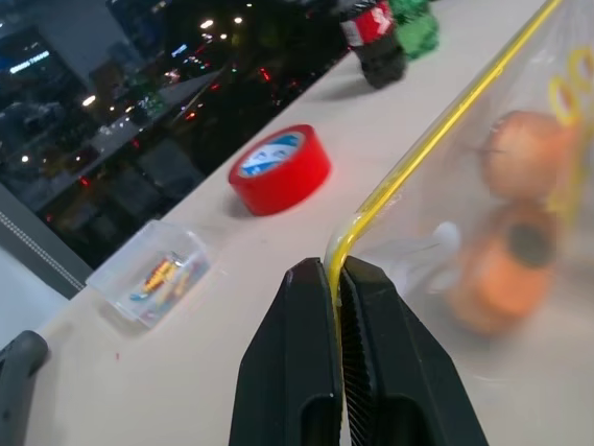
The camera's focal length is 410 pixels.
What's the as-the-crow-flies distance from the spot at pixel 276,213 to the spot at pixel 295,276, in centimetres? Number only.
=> 35
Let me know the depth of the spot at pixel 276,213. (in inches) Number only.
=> 17
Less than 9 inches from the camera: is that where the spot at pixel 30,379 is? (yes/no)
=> No.
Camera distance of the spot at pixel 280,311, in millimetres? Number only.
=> 75
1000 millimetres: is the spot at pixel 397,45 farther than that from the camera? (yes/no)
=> No.
